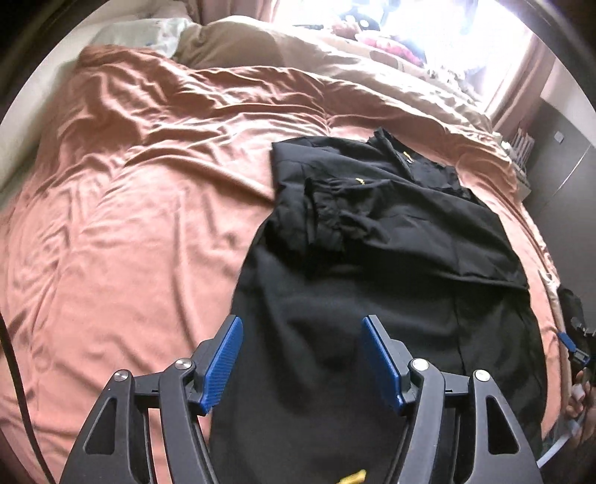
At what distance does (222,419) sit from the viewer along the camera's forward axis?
0.485 feet

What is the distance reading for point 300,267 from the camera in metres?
0.246

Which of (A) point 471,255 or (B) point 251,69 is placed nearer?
(A) point 471,255

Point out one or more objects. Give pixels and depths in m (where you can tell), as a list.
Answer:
- large black garment (372, 268): 0.255 m
- dark cabinet (559, 167)
- beige duvet (361, 70): 0.615 m
- orange bedsheet (148, 185): 0.282 m

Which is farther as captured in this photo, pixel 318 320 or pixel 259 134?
pixel 259 134

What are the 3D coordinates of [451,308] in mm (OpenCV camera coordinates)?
(200, 66, 248)

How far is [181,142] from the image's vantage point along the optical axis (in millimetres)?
350

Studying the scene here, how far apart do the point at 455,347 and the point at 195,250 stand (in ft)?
1.095

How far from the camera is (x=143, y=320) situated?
18.4cm

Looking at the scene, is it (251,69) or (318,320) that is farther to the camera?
(251,69)

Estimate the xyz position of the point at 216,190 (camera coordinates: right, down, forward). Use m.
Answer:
(-0.117, -0.095, 0.298)

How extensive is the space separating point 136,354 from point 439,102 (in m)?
1.136

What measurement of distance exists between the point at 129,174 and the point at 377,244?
0.401 meters

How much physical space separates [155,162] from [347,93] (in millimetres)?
511

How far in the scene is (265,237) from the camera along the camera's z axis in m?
0.253

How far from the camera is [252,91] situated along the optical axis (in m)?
0.469

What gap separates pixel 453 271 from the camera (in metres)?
0.265

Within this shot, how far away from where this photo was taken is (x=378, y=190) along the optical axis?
31.3 cm
